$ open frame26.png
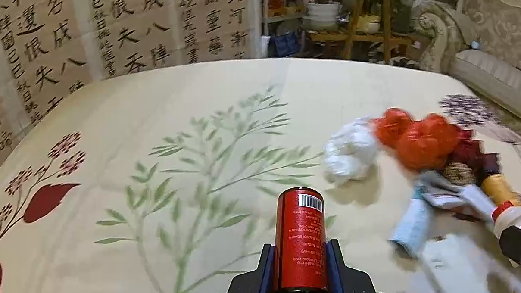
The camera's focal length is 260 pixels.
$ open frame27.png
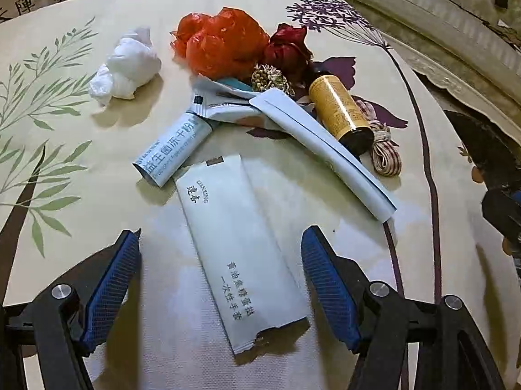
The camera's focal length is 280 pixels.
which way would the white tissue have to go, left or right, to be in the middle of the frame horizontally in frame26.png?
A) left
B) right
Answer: A
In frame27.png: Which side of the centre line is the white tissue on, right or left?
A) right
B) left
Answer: B
